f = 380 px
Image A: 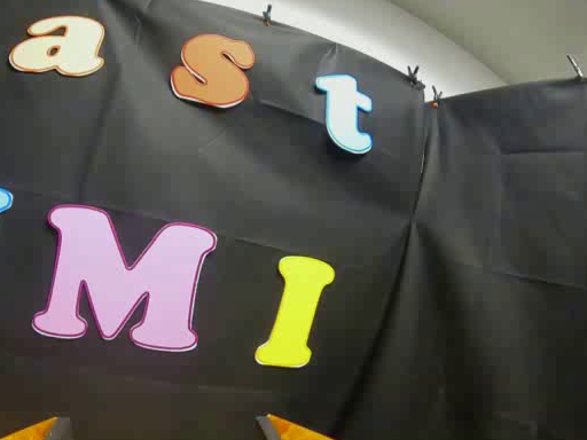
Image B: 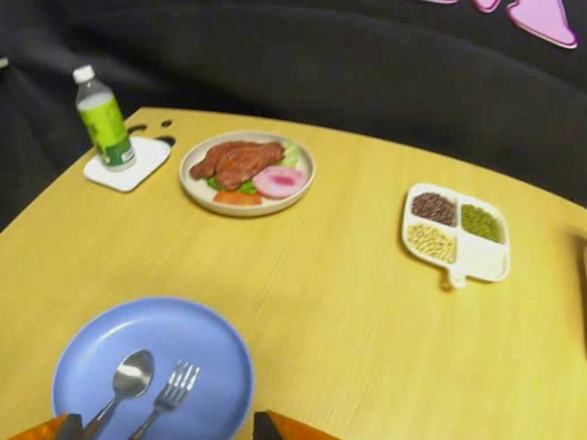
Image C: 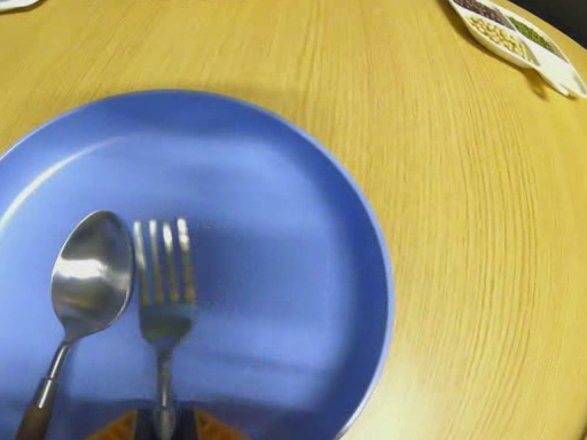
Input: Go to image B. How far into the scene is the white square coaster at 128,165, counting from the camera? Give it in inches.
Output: 24.1 inches
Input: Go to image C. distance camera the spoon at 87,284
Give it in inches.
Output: 5.8 inches
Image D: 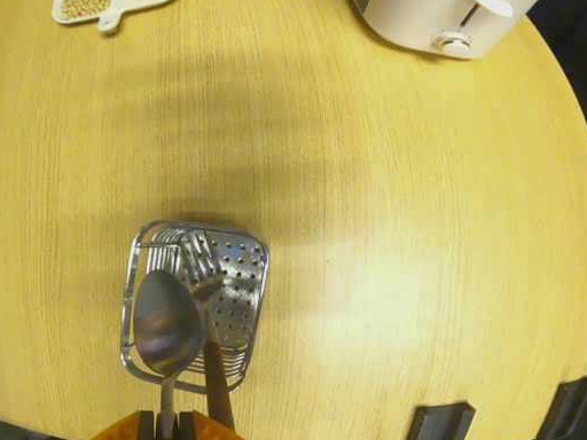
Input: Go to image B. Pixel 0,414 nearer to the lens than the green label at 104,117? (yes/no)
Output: yes
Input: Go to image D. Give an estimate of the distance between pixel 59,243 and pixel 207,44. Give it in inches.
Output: 9.9 inches
